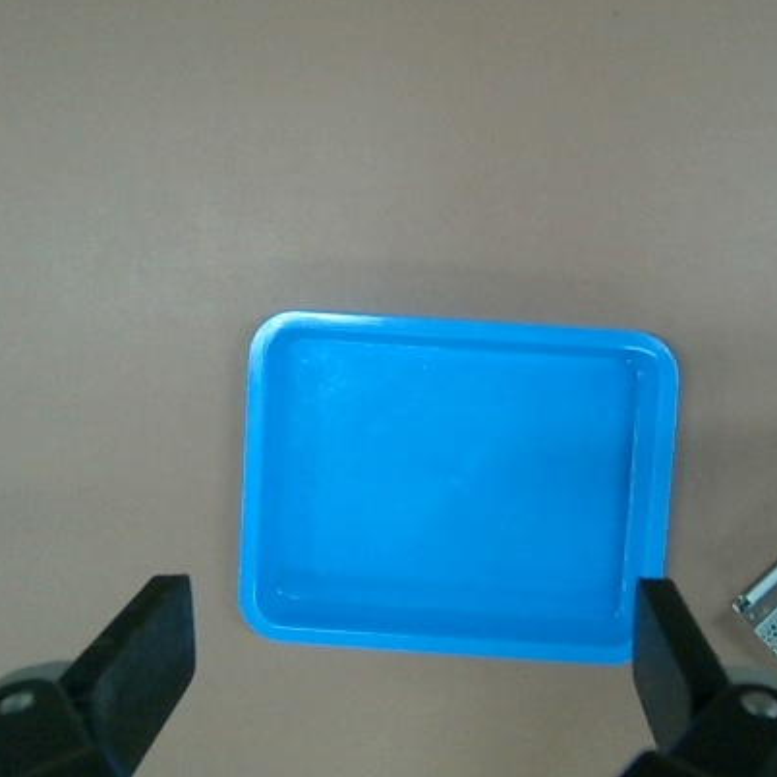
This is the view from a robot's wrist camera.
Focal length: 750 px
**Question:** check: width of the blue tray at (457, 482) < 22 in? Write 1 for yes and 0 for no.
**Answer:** 1

